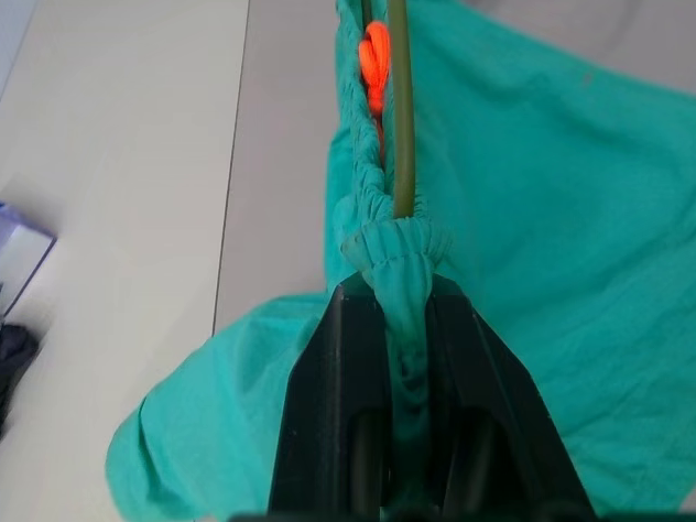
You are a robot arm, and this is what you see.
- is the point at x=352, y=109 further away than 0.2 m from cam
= No.
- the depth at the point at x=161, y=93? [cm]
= 43.5
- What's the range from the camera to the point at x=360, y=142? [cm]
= 10.7
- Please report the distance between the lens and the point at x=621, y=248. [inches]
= 9.2
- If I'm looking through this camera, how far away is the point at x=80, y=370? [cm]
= 34.9
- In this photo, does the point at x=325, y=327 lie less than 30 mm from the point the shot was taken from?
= No.
